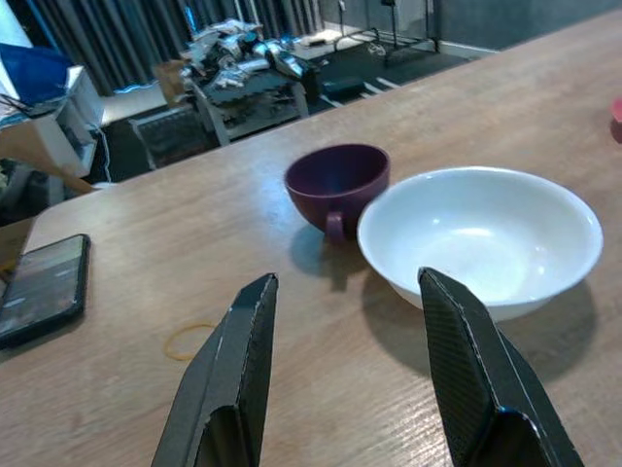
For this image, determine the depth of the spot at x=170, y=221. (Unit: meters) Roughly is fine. about 0.47 meters
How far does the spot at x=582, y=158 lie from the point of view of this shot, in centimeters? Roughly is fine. about 40 centimeters
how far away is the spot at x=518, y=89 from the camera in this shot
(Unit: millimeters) about 569 millimeters
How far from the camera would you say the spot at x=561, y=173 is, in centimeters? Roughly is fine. about 38 centimeters
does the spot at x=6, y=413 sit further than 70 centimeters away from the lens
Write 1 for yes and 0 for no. 0
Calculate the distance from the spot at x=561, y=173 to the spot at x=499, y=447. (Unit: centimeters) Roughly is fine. about 39 centimeters
